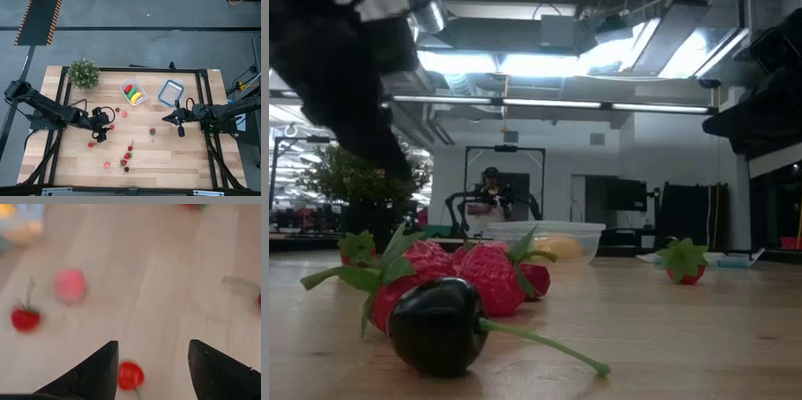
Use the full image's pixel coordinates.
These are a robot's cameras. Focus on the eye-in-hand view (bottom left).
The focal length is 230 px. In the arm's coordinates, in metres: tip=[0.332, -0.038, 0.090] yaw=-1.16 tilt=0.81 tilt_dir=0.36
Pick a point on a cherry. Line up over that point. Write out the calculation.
Cherry: pixel (129, 374)
Where the gripper would land: (134, 381)
Offset right in the picture ≈ -0.004 m
Offset up in the picture ≈ 0.005 m
Picture right, in the arm's axes = (cos(yaw), sin(yaw)) = (cos(-1.16), sin(-1.16)) = (0.399, -0.917)
Picture up, in the arm's axes = (-sin(yaw), cos(yaw)) = (0.917, 0.399)
Move = offset right * picture right + offset up * picture up = -0.004 * (0.399, -0.917) + 0.005 * (0.917, 0.399) = (0.003, 0.006) m
New position = tip + move = (0.332, -0.038) + (0.003, 0.006) = (0.335, -0.032) m
Distance to move = sqrt(0.003^2 + 0.006^2) = 0.007 m
Lined up before moving (within 0.02 m)? 0.007 < 0.02, so yes
